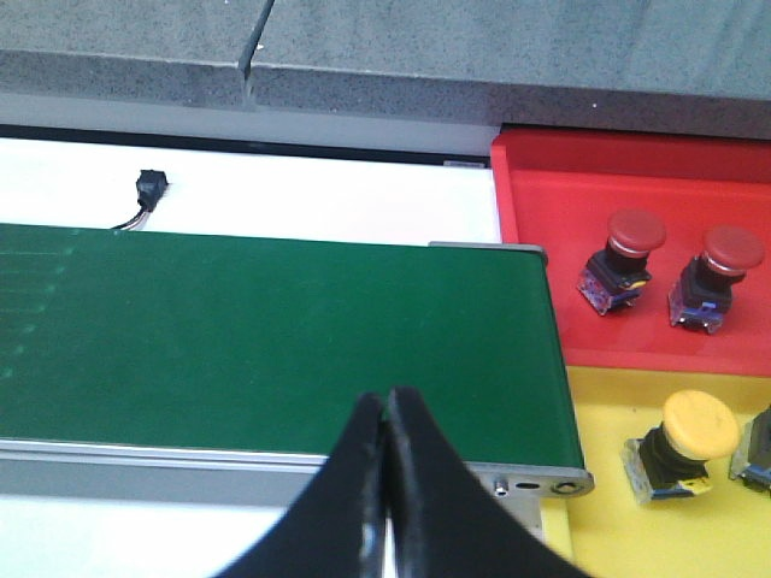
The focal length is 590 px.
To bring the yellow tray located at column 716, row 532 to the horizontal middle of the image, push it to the left.
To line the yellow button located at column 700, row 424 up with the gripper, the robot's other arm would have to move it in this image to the left.
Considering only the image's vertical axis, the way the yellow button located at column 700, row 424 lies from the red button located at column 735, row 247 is down.
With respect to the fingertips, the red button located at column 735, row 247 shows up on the right side of the frame.
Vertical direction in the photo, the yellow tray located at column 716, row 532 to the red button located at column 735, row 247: up.
